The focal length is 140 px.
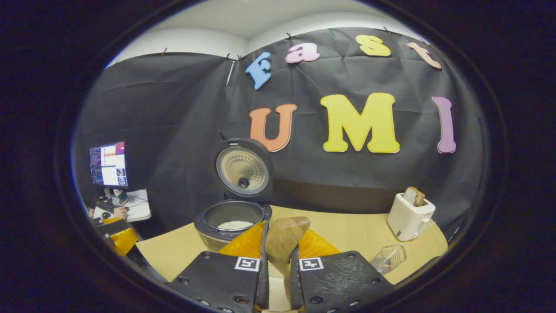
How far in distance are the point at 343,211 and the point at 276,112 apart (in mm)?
738

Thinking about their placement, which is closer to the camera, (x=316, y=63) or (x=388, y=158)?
(x=388, y=158)

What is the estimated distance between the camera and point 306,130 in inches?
27.53

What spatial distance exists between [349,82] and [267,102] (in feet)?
1.736

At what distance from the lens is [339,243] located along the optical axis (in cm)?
41.0

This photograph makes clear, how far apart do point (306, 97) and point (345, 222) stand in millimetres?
748

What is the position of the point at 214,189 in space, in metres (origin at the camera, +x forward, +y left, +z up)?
(1.095, 0.516, -0.191)

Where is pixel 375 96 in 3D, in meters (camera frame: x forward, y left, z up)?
(0.456, -0.453, 0.379)

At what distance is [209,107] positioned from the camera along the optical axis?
99.3cm

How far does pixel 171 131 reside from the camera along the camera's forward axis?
0.789 metres

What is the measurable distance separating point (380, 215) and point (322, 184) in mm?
366

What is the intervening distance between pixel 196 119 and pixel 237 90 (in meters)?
0.429

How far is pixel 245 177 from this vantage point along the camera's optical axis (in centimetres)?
52.1

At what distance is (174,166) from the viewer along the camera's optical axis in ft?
2.780

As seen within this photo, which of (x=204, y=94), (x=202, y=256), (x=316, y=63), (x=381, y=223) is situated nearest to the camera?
(x=202, y=256)

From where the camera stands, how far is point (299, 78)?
687 millimetres

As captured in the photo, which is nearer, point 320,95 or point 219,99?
point 320,95

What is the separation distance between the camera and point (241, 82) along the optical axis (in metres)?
0.962

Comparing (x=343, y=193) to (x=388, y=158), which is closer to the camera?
(x=388, y=158)

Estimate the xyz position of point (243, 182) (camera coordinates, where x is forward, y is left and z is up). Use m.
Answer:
(0.522, 0.122, -0.054)

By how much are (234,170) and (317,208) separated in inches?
19.00

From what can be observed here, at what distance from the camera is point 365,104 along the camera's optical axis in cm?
49.8

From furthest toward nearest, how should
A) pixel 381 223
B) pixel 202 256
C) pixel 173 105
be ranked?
1. pixel 173 105
2. pixel 381 223
3. pixel 202 256
